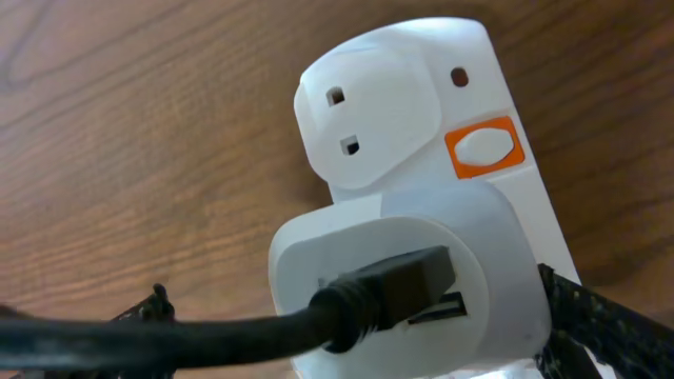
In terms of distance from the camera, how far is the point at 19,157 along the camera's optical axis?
0.775 feet

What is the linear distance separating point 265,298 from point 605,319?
128 millimetres

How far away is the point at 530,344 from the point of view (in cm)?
7.4

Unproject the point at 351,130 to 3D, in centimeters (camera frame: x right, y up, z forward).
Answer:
(0.6, 2.0, 11.5)

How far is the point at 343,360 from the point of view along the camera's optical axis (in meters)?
0.083

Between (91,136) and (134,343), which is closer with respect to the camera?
(134,343)

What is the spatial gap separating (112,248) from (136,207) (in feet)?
0.102

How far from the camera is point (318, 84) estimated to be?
12.0cm

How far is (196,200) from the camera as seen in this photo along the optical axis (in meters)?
0.175

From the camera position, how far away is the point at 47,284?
0.221 meters

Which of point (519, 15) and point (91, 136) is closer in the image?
point (519, 15)

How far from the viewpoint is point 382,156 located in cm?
11.2

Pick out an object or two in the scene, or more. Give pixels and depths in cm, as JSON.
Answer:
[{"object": "orange switch", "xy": [484, 147], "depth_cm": 10.5}, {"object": "white adapter", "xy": [390, 242], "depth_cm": 7.9}]

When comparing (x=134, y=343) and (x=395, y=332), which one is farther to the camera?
(x=395, y=332)

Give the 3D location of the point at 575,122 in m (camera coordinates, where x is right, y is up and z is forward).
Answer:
(0.082, 0.022, 0.115)

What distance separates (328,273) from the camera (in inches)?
3.34

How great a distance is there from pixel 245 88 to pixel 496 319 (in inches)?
5.64

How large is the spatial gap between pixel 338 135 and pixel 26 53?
257mm
